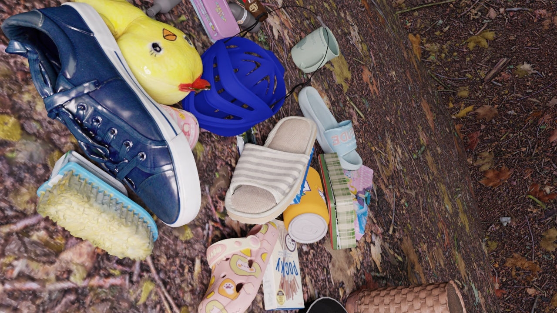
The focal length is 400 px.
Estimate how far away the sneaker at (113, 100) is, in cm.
42.6
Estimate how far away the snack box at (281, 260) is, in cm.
68.9
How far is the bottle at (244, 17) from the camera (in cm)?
84.1
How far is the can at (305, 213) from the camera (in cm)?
73.1
